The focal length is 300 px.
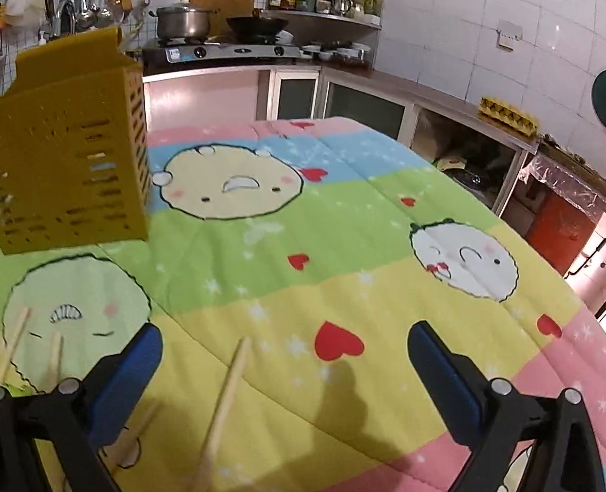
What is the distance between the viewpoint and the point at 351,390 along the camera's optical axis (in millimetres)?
138

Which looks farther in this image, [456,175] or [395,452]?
[456,175]

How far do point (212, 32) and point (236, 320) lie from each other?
1.62 metres

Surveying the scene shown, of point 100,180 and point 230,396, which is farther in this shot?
point 100,180

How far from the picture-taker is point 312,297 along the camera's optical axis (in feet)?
0.59

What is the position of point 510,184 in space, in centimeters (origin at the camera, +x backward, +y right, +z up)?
(-93.7, 80.3, 22.7)

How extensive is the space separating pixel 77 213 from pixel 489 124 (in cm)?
124.6

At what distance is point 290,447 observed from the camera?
11.4 centimetres

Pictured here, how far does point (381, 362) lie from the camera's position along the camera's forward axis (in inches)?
5.93

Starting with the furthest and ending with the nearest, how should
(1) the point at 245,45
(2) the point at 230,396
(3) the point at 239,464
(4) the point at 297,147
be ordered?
(1) the point at 245,45 → (4) the point at 297,147 → (2) the point at 230,396 → (3) the point at 239,464

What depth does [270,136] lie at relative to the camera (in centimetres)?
36.5

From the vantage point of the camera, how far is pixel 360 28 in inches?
63.31

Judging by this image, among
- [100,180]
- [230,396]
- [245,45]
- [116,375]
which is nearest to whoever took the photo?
[116,375]

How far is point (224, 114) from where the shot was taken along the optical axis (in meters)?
1.21

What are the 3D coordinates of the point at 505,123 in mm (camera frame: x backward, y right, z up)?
(-1081, 957, 554)

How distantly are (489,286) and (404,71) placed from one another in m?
1.85

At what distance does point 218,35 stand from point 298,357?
1648 millimetres

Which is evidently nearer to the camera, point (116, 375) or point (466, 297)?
point (116, 375)

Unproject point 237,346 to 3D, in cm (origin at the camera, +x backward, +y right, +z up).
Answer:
(-15.1, -3.4, -5.4)

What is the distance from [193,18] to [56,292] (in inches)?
50.19

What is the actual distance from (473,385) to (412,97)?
1.29 m

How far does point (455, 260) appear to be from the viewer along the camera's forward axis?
0.21m

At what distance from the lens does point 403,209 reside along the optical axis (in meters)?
0.26
